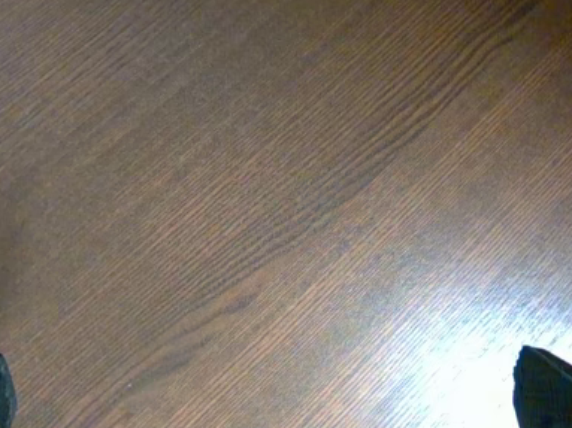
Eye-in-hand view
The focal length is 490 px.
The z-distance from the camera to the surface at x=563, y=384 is 0.08 metres.
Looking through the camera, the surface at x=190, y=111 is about 0.32 metres away.
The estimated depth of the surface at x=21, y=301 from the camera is 0.28 metres.
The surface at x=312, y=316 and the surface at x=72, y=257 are 0.15 metres apart.
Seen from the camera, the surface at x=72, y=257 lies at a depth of 0.29 metres.
